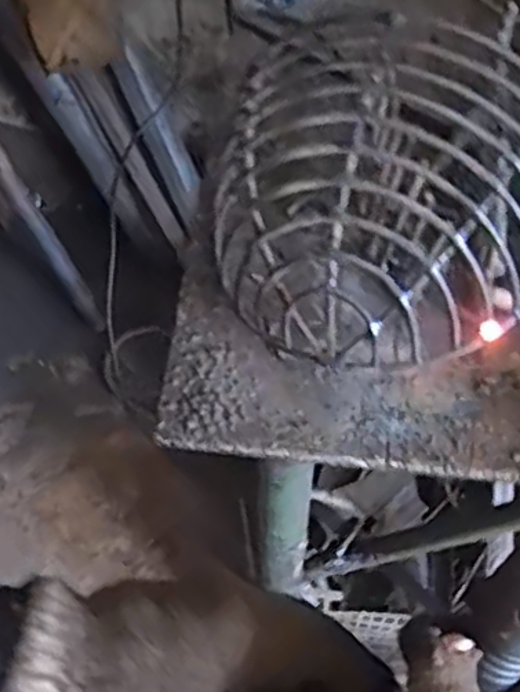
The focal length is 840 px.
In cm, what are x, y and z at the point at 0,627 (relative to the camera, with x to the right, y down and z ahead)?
(-10.1, 11.0, 32.2)

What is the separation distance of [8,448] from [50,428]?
8.3cm

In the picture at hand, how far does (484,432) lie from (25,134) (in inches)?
54.86

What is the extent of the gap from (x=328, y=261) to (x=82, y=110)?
1040mm

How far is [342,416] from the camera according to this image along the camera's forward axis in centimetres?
51.3

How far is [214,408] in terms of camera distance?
0.515 m

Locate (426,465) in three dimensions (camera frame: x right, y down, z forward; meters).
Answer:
(0.101, 0.072, 0.496)

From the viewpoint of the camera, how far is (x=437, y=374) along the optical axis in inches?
21.06

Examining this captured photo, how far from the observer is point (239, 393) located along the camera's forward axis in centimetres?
52.3

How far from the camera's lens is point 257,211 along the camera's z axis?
51.1 centimetres

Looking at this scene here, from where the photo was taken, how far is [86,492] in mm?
1454

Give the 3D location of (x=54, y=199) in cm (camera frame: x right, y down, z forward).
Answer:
(-40.9, -28.8, 175.2)

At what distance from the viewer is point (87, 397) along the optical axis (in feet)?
5.009

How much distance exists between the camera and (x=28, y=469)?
1.487 m

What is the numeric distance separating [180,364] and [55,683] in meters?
0.252

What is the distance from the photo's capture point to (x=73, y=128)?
1.430 m
